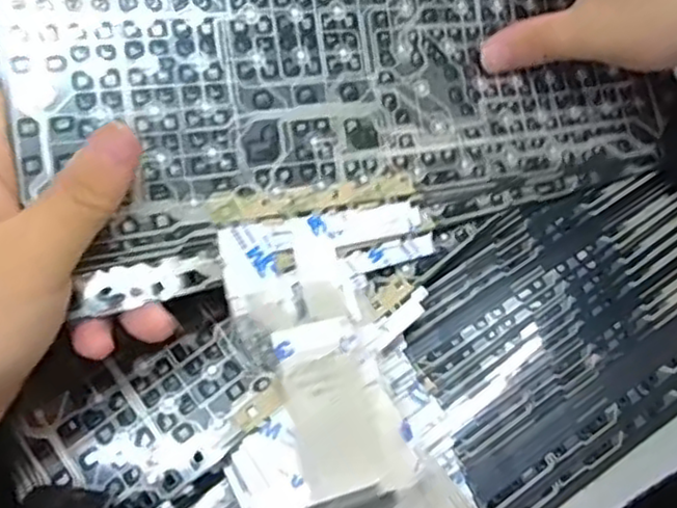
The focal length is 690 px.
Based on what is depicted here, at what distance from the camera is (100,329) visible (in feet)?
0.879

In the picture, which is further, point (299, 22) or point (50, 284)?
point (299, 22)

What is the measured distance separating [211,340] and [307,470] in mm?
67

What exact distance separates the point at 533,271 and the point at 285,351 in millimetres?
118

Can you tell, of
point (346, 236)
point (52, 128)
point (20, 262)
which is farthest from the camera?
point (346, 236)

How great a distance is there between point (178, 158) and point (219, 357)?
83 mm

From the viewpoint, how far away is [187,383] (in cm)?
29.9

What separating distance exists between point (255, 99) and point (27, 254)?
0.332ft

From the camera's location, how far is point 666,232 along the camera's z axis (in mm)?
329

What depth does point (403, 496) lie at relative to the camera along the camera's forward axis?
0.272 meters

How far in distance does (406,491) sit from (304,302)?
0.264 feet

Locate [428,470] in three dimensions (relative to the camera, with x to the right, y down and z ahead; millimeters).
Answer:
(36, 80, 277)

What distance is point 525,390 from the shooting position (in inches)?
12.19

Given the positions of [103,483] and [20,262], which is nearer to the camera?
[20,262]

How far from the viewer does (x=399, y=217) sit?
30.7 centimetres

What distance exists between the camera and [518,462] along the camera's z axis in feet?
1.017

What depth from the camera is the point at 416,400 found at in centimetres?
30.2

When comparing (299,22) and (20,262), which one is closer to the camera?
(20,262)

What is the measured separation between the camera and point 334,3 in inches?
11.75

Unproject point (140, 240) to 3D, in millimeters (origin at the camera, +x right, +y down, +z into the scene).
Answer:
(-72, -7, 278)

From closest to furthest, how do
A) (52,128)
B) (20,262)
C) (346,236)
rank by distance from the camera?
(20,262), (52,128), (346,236)

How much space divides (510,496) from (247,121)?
0.640 ft

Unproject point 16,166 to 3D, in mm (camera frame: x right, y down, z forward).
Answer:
(-112, -33, 265)
